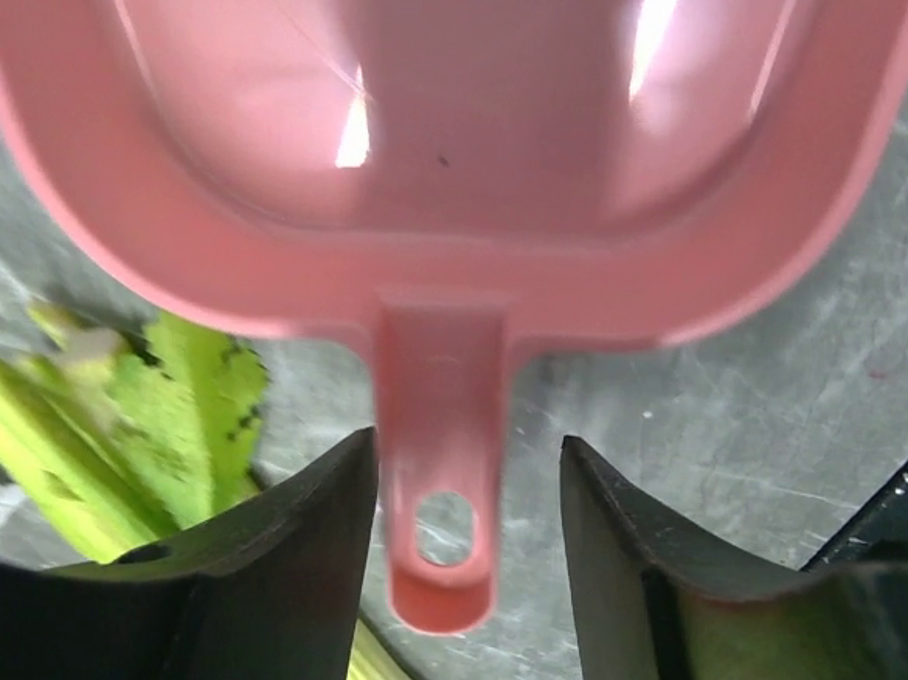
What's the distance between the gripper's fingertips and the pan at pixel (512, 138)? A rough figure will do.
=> About 3 inches from the pan at pixel (512, 138).
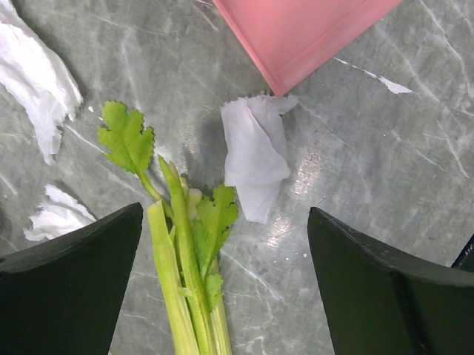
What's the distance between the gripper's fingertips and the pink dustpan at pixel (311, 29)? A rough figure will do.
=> About 6 inches from the pink dustpan at pixel (311, 29).
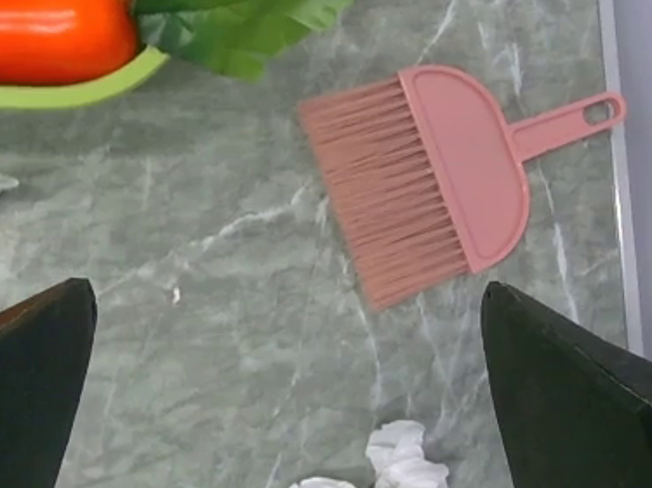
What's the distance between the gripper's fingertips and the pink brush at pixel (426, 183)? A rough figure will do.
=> About 10 inches from the pink brush at pixel (426, 183).
